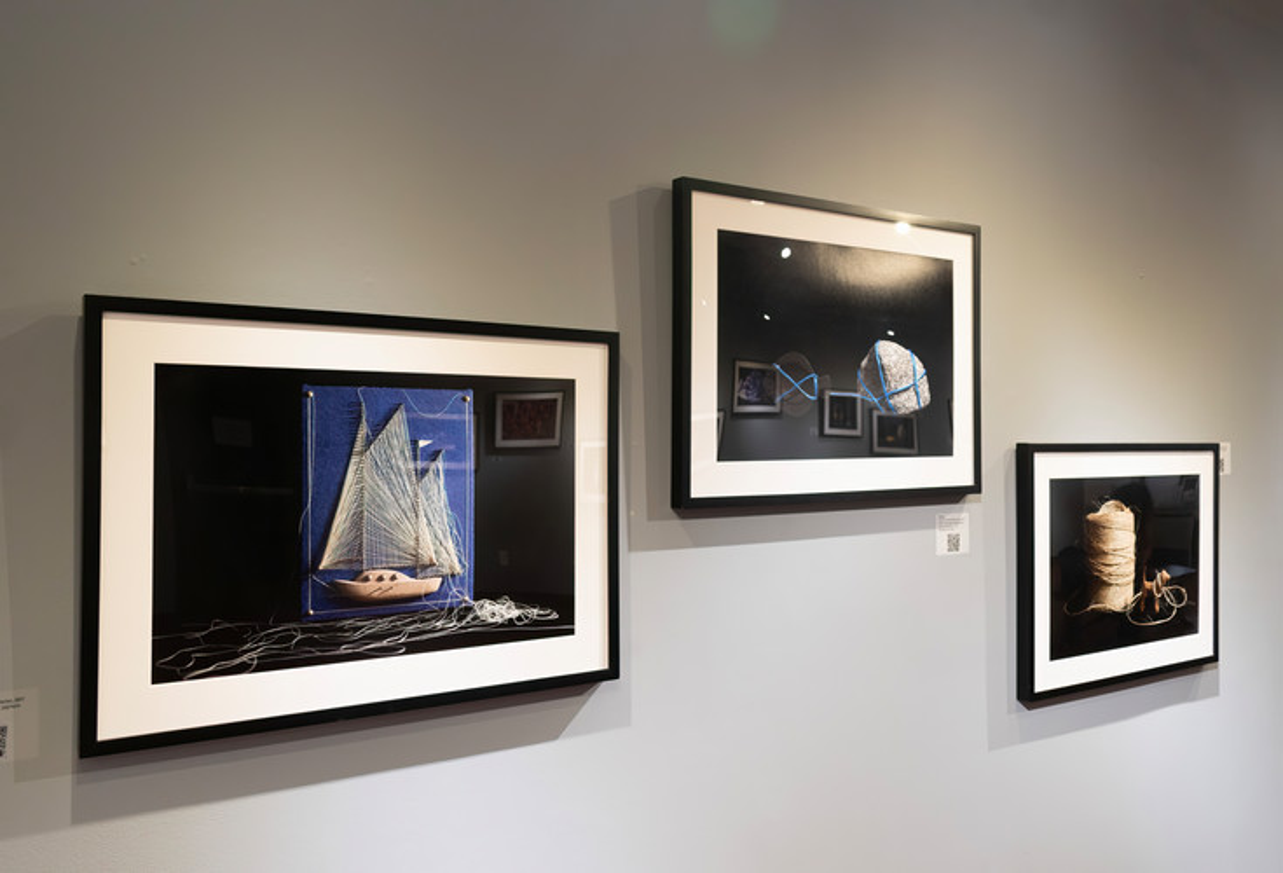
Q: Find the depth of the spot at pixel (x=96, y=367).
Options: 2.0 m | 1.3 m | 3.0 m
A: 1.3 m
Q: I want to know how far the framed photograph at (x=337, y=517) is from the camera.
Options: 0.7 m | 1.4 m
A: 1.4 m
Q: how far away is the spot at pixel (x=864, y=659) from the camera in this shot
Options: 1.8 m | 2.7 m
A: 1.8 m
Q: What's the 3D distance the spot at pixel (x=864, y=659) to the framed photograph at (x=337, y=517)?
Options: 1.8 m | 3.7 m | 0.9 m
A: 0.9 m
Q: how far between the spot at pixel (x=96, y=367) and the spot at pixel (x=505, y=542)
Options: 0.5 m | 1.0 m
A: 0.5 m
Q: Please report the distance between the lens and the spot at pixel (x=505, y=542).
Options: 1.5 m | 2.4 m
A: 1.5 m
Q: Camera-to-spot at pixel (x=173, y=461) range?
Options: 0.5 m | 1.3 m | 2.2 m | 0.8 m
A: 1.3 m
